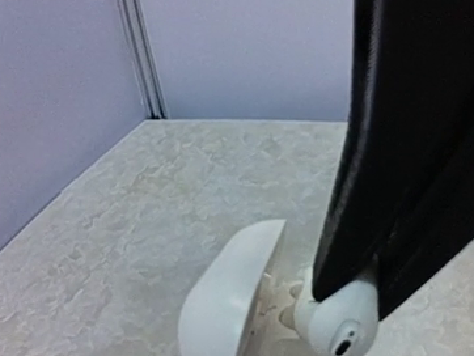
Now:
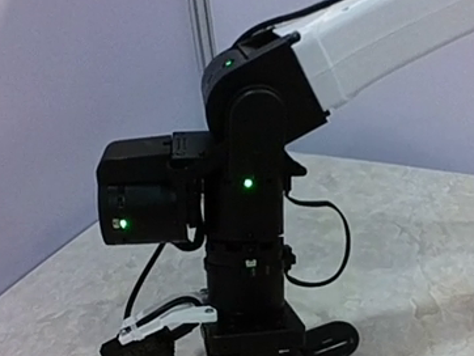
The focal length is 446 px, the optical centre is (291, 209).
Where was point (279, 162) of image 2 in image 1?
moved
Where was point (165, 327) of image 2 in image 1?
moved
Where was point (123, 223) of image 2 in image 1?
moved
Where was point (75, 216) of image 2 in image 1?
[14, 213]
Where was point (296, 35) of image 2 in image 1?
moved
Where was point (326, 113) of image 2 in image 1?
moved
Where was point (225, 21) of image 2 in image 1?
out of view
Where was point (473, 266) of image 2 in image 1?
hidden
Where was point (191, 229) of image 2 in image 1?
moved
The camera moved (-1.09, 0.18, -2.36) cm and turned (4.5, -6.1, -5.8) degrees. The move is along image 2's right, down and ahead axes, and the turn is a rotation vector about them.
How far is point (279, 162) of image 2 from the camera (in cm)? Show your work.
In image 1: it moved, so can't triangulate
Depth ≈ 27.0 cm
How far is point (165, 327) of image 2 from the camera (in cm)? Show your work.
In image 1: it moved, so can't triangulate
Depth ≈ 30.7 cm
